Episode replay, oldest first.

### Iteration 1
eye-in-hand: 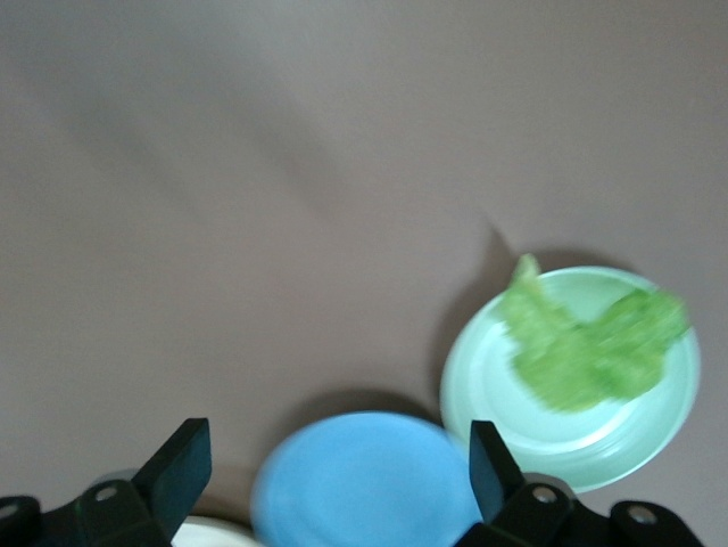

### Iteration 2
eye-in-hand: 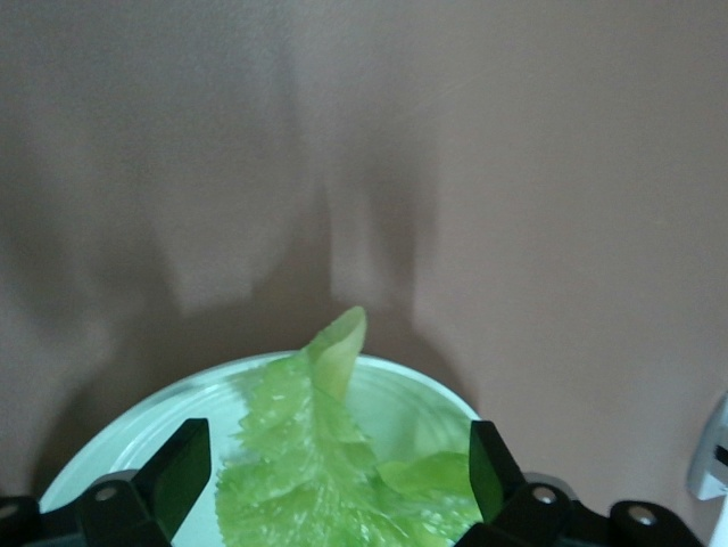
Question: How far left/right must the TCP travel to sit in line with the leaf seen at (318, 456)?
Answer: 0.7 cm to the left to line up with the leaf seen at (318, 456).

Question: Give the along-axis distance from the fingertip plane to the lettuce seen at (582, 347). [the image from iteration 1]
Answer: I'd say 18.3 cm.

